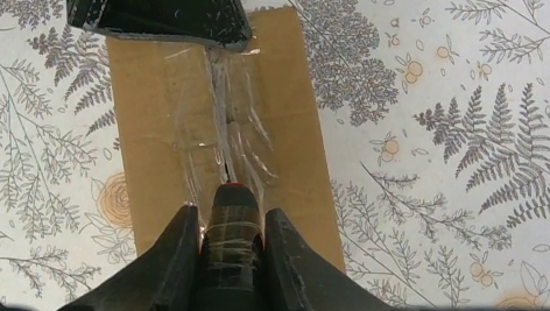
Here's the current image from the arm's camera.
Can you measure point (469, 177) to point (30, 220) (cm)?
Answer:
roughly 31.5 cm
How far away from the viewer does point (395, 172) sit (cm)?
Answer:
Looks like 36.9 cm.
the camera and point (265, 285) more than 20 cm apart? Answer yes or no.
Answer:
No
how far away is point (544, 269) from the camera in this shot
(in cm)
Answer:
Point (544, 269) sits about 37.3 cm away.
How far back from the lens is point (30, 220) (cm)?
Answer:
The depth is 34.5 cm.
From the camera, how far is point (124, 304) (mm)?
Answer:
Estimated at 79 mm.
